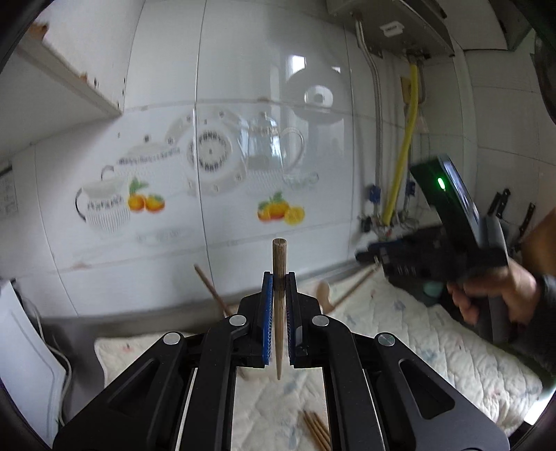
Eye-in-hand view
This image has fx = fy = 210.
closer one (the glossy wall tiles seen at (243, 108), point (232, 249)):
The glossy wall tiles seen at (243, 108)
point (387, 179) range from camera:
517 mm
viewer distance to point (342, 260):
521 mm
